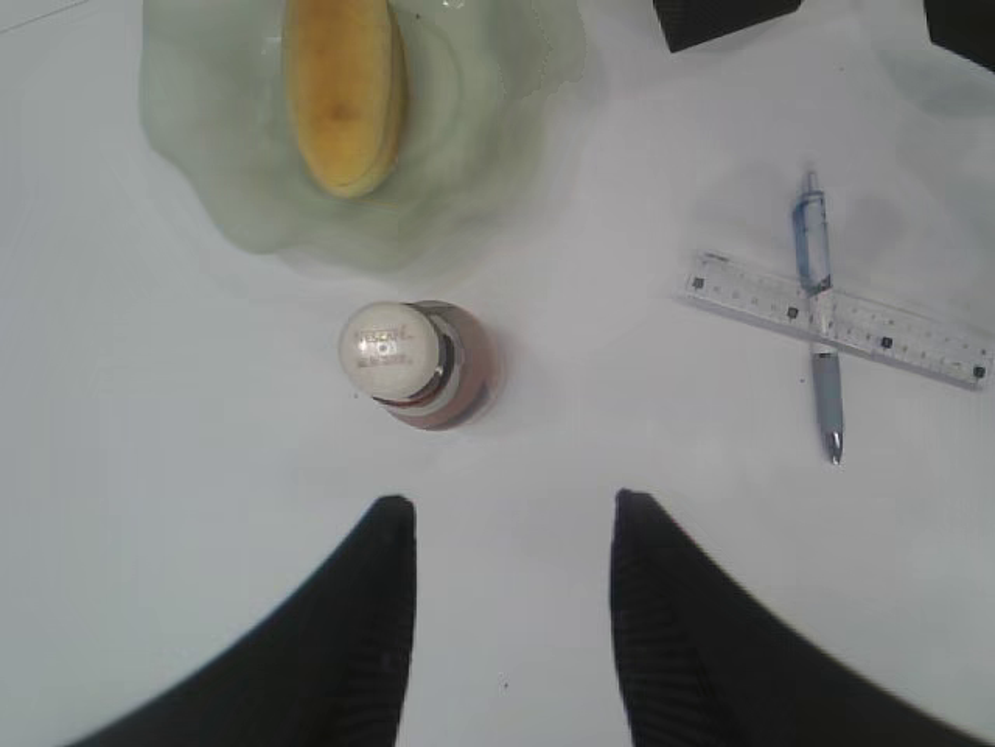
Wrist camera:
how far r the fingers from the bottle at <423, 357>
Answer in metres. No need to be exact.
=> 0.13 m
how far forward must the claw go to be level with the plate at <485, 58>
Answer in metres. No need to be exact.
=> 0.35 m
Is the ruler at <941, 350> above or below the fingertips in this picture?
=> above
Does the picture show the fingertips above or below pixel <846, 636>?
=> above
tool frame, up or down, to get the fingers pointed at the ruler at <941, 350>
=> down
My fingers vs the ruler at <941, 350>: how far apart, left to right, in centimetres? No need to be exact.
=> right by 22 cm
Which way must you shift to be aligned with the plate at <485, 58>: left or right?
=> left
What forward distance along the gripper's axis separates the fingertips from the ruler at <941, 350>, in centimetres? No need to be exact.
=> 27 cm
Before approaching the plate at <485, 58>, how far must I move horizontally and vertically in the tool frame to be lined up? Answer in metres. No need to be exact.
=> left by 0.01 m; up by 0.07 m
